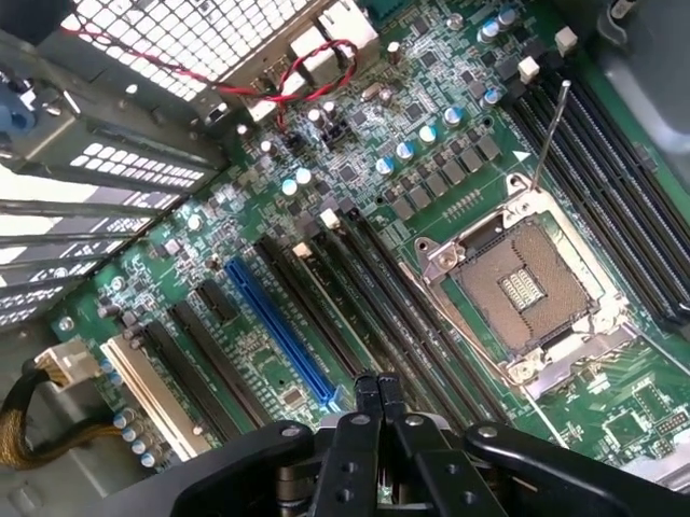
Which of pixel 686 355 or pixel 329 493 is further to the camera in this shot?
pixel 686 355

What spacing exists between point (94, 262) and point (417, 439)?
0.208 metres

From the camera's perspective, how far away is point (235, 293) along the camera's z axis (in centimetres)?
23.5

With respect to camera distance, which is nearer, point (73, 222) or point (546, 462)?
point (546, 462)

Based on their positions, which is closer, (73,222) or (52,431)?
(73,222)

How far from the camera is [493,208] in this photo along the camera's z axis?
21.5 cm

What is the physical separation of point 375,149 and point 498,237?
77mm

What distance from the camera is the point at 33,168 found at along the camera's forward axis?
128mm

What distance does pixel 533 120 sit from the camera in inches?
8.15

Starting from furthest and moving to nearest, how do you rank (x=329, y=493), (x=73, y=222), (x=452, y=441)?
(x=73, y=222), (x=452, y=441), (x=329, y=493)

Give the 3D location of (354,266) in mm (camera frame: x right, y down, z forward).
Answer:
(5, 2, 224)

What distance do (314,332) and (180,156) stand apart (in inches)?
4.35

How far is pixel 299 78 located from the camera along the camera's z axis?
20.5 centimetres

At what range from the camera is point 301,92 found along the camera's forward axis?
0.213 metres

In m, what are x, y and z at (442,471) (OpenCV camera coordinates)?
(0.019, 0.041, 0.083)

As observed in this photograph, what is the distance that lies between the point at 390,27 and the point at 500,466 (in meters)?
0.204

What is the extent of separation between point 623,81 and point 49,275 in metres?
0.293

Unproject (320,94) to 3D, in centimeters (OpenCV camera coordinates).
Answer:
(-1.2, -8.8, 21.9)

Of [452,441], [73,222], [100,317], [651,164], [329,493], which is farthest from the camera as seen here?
[100,317]

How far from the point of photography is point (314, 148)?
22.3cm

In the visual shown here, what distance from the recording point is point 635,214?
0.205m

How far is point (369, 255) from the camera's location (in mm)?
223

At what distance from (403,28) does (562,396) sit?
0.207m
